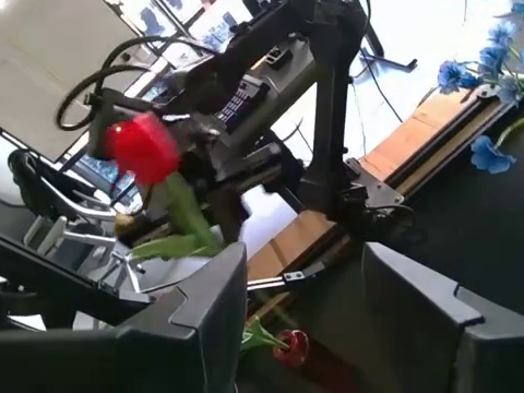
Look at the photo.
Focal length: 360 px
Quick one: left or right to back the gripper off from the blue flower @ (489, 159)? left
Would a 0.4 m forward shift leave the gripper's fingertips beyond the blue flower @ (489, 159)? Yes.
